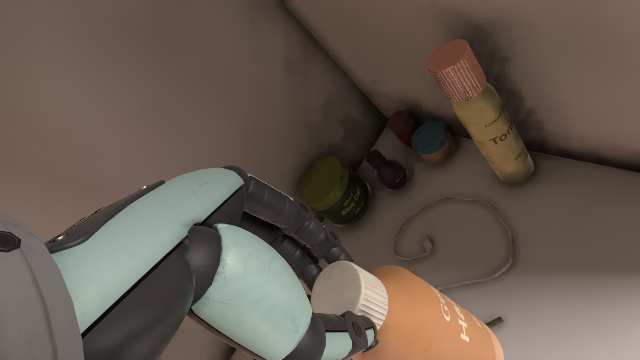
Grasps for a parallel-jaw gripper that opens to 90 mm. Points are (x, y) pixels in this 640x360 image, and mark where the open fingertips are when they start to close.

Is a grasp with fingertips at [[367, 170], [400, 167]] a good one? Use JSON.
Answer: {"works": true}

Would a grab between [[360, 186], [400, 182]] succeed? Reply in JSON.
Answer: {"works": false, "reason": "misses"}

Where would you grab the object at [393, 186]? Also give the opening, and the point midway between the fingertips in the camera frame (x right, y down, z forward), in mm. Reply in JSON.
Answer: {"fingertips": [[373, 180], [396, 156]], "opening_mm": 49, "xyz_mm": [99, -17, 481]}

